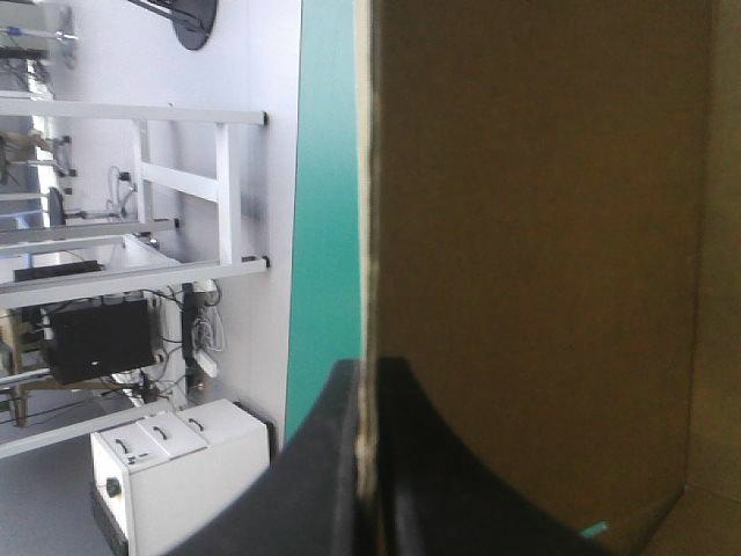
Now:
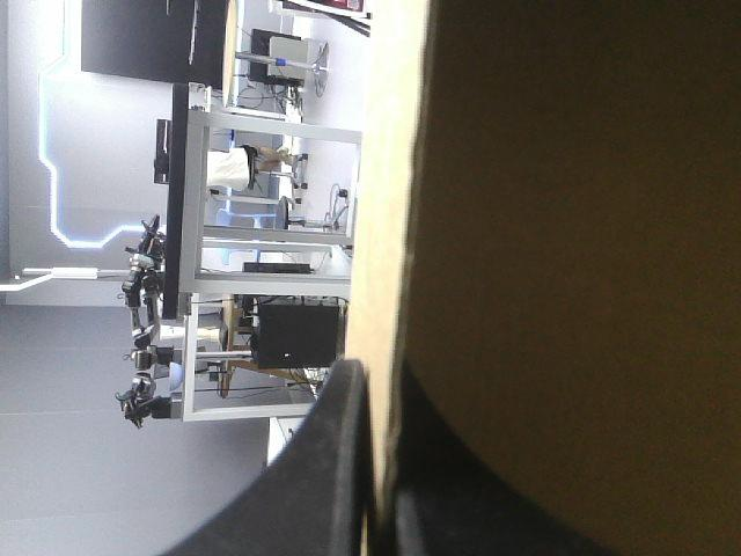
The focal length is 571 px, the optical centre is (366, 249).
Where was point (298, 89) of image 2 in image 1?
[41, 62]
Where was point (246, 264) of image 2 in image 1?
[16, 272]
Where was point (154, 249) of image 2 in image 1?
out of view
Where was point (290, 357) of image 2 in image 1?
[98, 365]
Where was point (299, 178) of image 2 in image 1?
[64, 165]
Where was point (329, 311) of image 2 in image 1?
[136, 306]
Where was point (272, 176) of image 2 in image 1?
[28, 166]
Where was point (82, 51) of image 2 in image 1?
out of view
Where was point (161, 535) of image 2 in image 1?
out of view
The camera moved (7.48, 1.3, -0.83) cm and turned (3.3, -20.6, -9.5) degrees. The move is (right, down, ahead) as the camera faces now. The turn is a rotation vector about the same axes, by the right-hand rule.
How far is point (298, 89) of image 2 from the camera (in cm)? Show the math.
Match in image 1: (41, 62)
Lens distortion: small
With the camera's turn undone = (41, 62) rotated by (-3.3, 20.6, 9.5) degrees = (304, 88)
Parallax in x = 304 − 298 = 6 px, too small to triangulate
Depth ≈ 446.7 cm
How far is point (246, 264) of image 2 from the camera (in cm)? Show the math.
Match in image 1: (16, 272)
Lens distortion: small
With the camera's turn undone = (16, 272) rotated by (-3.3, 20.6, 9.5) degrees = (253, 265)
Parallax in x = 253 − 246 = 7 px, too small to triangulate
Depth ≈ 397.4 cm
